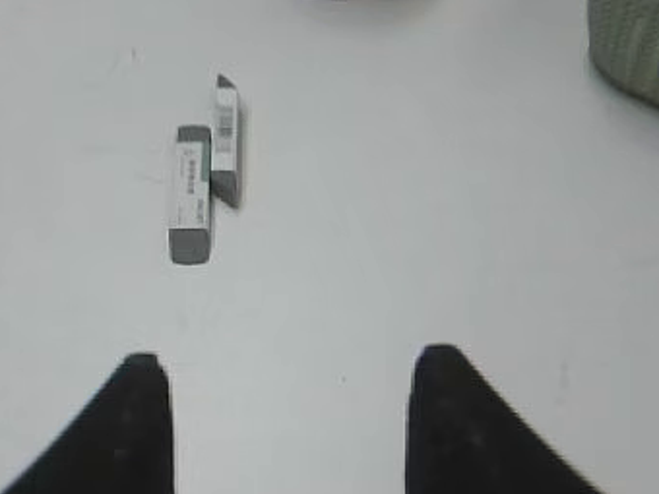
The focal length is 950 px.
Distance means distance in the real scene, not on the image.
What is the Euclidean distance between the point at (x=615, y=279) and the point at (x=241, y=415)? A rough figure will do. The segment joining the point at (x=615, y=279) and the point at (x=241, y=415) has a length of 0.16 meters.
Range to the point at (x=235, y=140)? A rough figure will do. The point at (x=235, y=140) has a depth from the camera of 0.40 meters.
What is the distance between the point at (x=235, y=140) and the point at (x=161, y=481), measured point to point? A rough figure will do. A string stretched from the point at (x=235, y=140) to the point at (x=161, y=481) would measure 0.30 meters.
